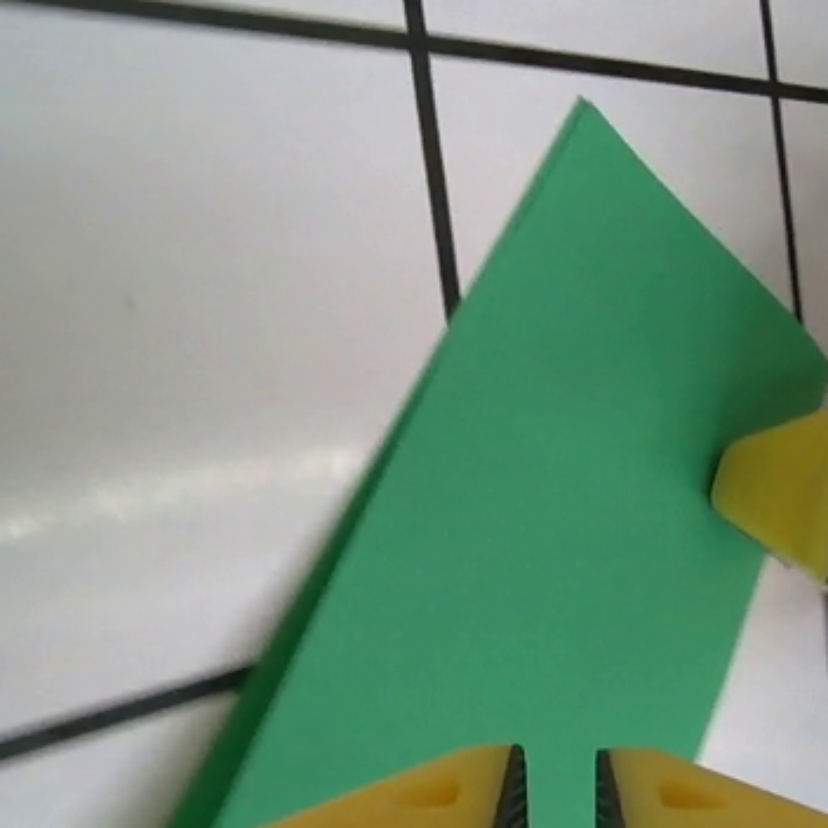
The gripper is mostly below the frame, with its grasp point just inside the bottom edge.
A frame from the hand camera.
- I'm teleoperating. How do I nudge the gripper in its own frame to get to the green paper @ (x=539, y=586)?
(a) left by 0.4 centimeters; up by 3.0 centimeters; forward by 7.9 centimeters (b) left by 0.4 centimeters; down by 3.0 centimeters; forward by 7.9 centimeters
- b
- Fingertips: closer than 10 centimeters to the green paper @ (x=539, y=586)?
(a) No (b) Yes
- b
